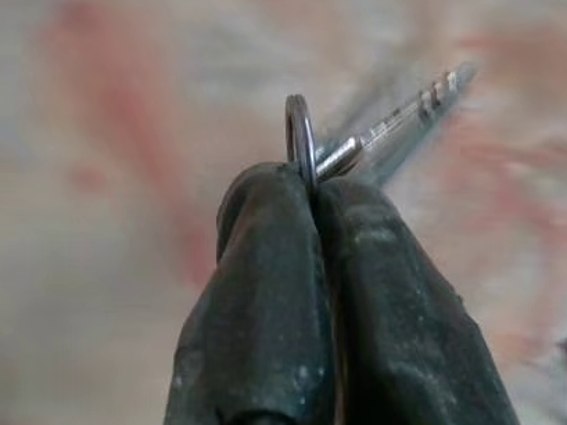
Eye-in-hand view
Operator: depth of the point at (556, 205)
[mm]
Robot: 468mm.
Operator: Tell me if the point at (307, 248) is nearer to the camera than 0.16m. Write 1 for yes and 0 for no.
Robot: 1
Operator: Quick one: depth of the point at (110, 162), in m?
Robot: 0.213m.
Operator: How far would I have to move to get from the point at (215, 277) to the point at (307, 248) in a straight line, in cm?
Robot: 1.1cm.
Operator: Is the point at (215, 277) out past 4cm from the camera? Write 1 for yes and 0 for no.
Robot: 1
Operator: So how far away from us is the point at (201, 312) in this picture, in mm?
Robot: 62mm.
